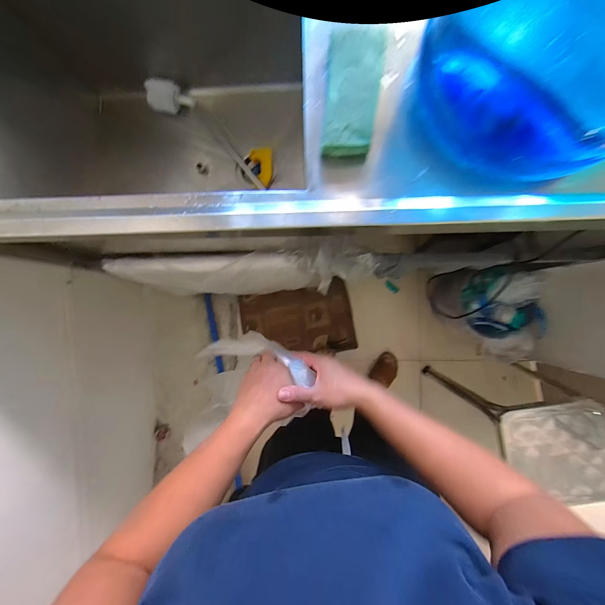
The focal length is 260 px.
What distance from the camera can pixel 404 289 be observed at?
1192mm

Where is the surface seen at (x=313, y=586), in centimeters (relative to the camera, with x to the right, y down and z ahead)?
(0.7, 17.2, 15.9)

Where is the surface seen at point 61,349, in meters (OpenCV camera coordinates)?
(-0.644, 0.126, 0.700)

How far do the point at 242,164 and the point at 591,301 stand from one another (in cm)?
115.8

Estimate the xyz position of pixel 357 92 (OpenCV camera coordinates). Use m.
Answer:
(0.067, -0.255, 0.318)

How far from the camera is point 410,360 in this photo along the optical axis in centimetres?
122.1

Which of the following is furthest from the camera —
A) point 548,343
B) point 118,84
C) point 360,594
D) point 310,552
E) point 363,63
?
point 548,343

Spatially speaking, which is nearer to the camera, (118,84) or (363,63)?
(363,63)

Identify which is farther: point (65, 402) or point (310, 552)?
point (65, 402)

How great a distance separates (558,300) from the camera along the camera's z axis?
93.7 cm

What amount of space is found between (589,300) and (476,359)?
416mm

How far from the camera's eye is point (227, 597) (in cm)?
16.0

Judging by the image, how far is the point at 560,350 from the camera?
3.236ft

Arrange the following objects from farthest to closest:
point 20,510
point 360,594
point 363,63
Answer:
point 20,510
point 363,63
point 360,594

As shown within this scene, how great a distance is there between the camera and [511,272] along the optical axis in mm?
843

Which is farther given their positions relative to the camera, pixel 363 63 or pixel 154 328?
pixel 154 328

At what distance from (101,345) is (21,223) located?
579 millimetres

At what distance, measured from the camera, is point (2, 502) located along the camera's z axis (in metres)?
0.59

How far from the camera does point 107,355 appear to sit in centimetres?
84.0

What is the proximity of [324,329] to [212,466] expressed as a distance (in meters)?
0.91

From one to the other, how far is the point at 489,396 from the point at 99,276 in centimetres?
153.4

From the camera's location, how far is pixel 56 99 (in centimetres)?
66.8

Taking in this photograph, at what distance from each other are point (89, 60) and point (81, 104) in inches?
4.20
